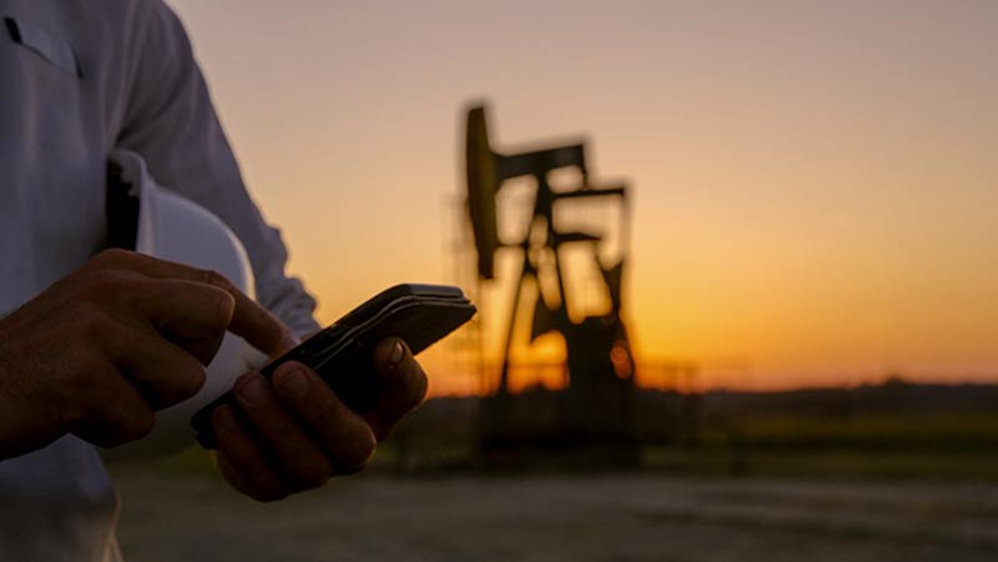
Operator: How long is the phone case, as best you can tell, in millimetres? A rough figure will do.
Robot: about 149 millimeters
